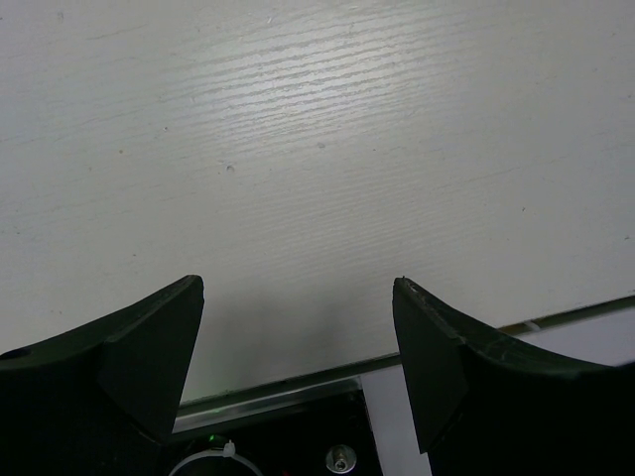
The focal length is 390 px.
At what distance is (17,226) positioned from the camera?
8.92 inches

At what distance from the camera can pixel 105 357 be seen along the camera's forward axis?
0.266 ft

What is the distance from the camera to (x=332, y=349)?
238 mm

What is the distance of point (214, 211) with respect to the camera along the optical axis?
226mm

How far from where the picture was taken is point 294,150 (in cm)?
22.2

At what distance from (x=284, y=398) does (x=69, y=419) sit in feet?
0.610

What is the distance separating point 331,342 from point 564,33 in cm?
22.1

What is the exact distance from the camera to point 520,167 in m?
0.225

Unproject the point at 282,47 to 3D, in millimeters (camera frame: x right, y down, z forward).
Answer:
(-15, -108, 215)

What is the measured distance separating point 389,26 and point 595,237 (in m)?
0.174

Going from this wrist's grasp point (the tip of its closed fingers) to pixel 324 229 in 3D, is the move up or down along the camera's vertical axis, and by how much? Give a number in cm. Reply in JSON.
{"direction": "up", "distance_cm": 2.4}

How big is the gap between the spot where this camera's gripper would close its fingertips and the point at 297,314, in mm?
90

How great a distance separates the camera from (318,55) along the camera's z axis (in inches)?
8.49

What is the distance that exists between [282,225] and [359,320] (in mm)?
74

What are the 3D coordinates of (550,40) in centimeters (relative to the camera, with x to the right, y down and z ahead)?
(13.5, -11.3, 21.6)

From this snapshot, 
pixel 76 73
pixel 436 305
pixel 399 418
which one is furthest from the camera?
pixel 399 418

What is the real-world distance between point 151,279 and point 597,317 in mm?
272

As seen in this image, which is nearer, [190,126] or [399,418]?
[190,126]

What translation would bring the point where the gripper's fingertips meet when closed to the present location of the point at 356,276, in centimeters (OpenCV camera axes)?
(3.3, 0.4, 8.3)

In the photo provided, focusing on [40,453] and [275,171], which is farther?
[275,171]

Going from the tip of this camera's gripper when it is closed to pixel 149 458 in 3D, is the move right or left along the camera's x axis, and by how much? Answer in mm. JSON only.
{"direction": "left", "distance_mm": 38}

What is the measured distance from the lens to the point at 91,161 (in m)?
0.222

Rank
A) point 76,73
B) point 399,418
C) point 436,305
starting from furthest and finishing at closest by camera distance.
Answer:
1. point 399,418
2. point 76,73
3. point 436,305

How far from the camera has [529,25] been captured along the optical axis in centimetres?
21.5

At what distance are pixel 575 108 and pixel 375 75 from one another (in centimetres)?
11.7

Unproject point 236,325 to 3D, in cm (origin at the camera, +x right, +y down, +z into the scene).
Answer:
(-4.4, 5.1, 23.6)

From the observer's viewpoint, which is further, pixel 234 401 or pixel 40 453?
pixel 234 401
